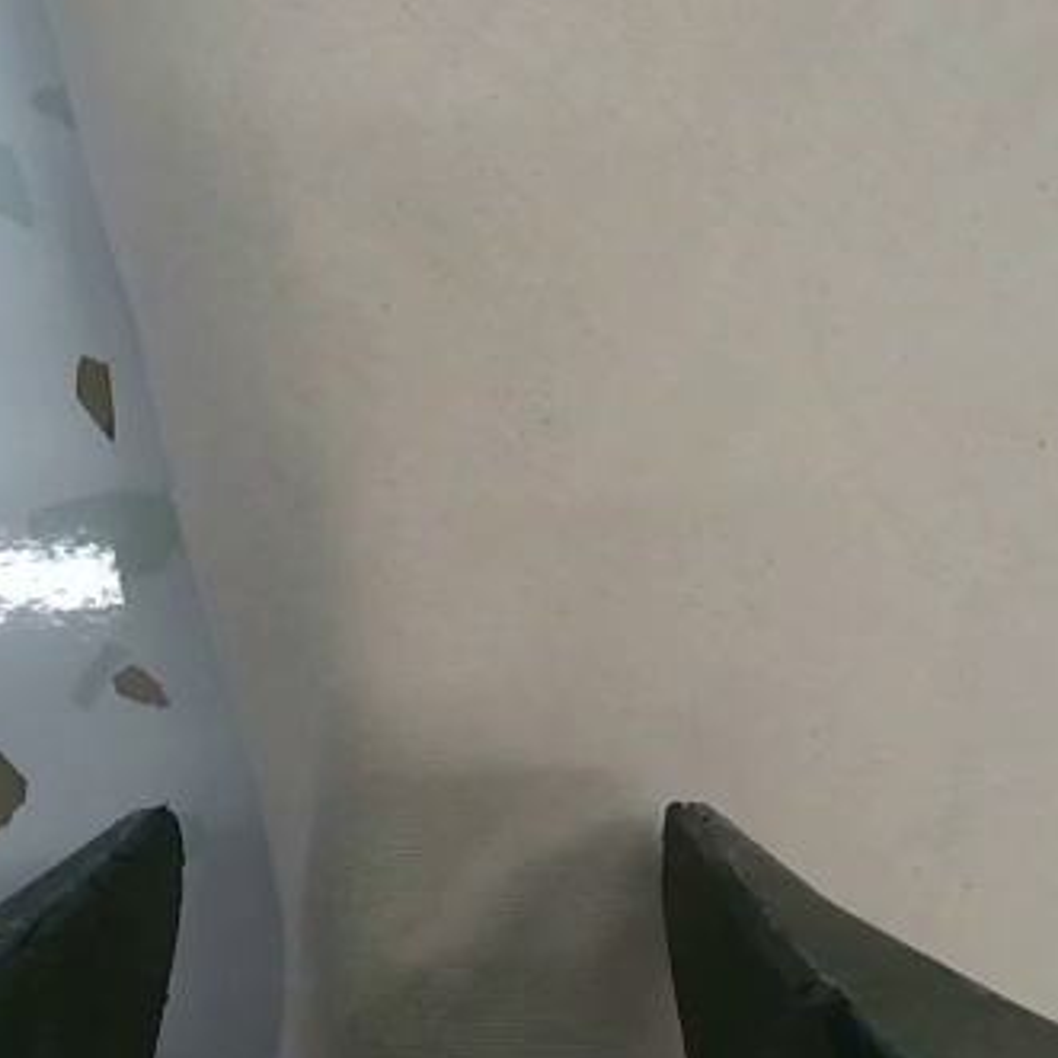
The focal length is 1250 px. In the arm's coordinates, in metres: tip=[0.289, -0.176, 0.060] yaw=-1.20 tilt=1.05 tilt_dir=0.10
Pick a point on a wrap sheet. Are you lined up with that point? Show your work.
Wrap sheet: pixel (746, 305)
Going straight down, the gripper lands at: (415, 826)
Gap right in the picture ≈ 0.051 m
Gap up in the picture ≈ 0.075 m
Picture right, in the arm's axes = (cos(yaw), sin(yaw)) = (cos(-1.20), sin(-1.20)) = (0.362, -0.932)
Picture up, in the arm's axes = (-sin(yaw), cos(yaw)) = (0.932, 0.362)
Move = gap right * picture right + gap up * picture up = 0.051 * (0.362, -0.932) + 0.075 * (0.932, 0.362) = (0.088, -0.020) m
Target = tip + move = (0.289, -0.176) + (0.088, -0.020) = (0.377, -0.196) m
Distance to move = sqrt(0.088^2 + (-0.020)^2) = 0.090 m
Lined up (within 0.02 m)? 0.090 >= 0.02, so no
